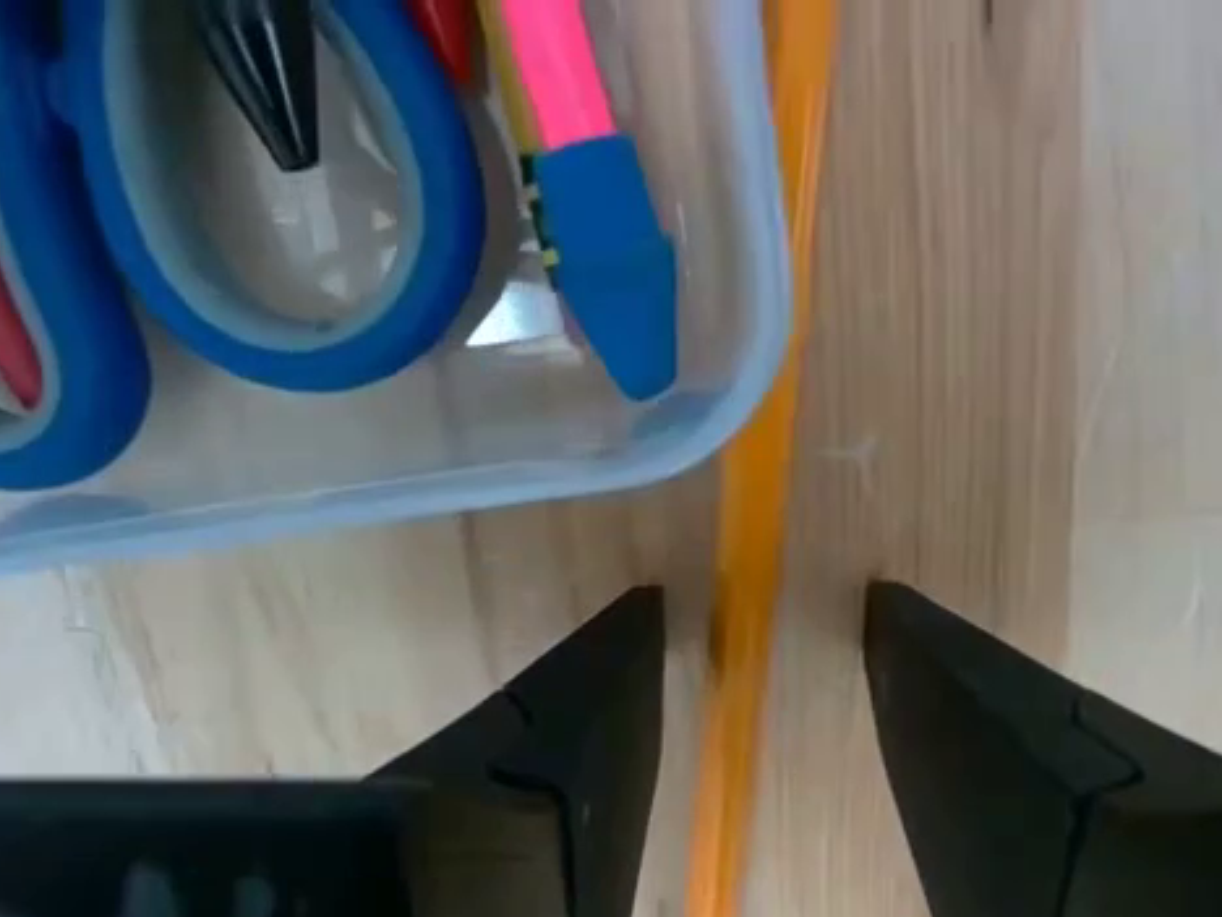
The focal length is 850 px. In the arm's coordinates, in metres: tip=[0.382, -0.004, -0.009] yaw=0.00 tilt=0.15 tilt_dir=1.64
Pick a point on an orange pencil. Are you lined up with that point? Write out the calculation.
Orange pencil: pixel (753, 523)
Going straight down, the gripper lands at: (773, 626)
Gap right in the image ~ -0.003 m
Gap up in the image ~ 0.014 m
Image right, in the arm's axes = (cos(yaw), sin(yaw)) = (cos(0.00), sin(0.00)) = (1.000, 0.000)
Image up, in the arm's axes = (-sin(yaw), cos(yaw)) = (0.000, 1.000)
Move = gap right * image right + gap up * image up = -0.003 * (1.000, 0.000) + 0.014 * (0.000, 1.000) = (-0.003, 0.014) m
New position = tip + move = (0.382, -0.004) + (-0.003, 0.014) = (0.379, 0.010) m
Length of the move = sqrt((-0.003)**2 + 0.014**2) = 0.014 m
Lined up (within 0.02 m)? 0.014 < 0.02, so yes
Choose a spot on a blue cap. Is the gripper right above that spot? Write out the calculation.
Blue cap: pixel (586, 181)
Going straight down, the gripper lands at: (773, 626)
Gap right in the image ~ -0.020 m
Gap up in the image ~ 0.052 m
Image right, in the arm's axes = (cos(yaw), sin(yaw)) = (cos(0.00), sin(0.00)) = (1.000, 0.000)
Image up, in the arm's axes = (-sin(yaw), cos(yaw)) = (0.000, 1.000)
Move = gap right * image right + gap up * image up = -0.020 * (1.000, 0.000) + 0.052 * (0.000, 1.000) = (-0.020, 0.052) m
New position = tip + move = (0.382, -0.004) + (-0.020, 0.052) = (0.362, 0.048) m
Length of the move = sqrt((-0.020)**2 + 0.052**2) = 0.056 m
Lined up (within 0.02 m)? 0.056 >= 0.02, so no
